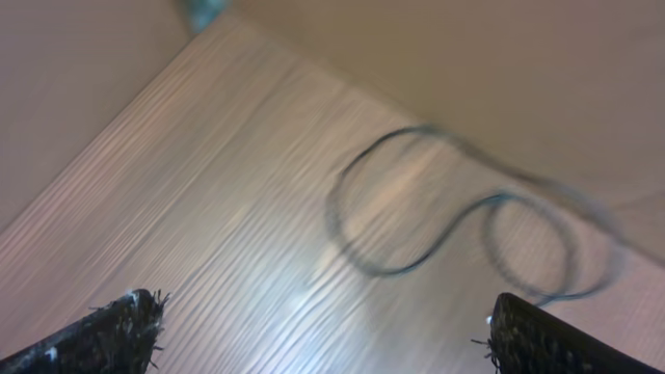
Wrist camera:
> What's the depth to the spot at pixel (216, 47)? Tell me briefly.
Estimated at 52.1 cm.
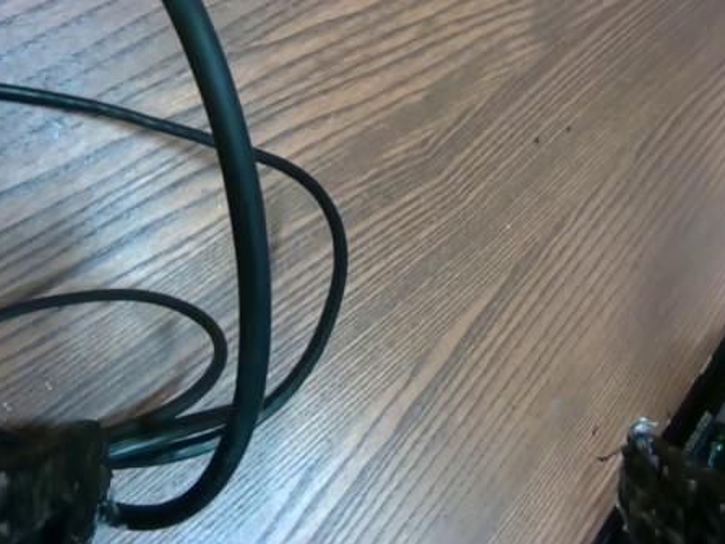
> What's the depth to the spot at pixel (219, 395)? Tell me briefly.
Estimated at 21.1 cm.
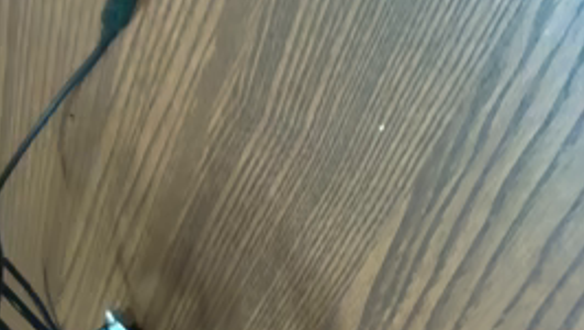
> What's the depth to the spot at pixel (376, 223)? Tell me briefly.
Estimated at 27.1 cm.
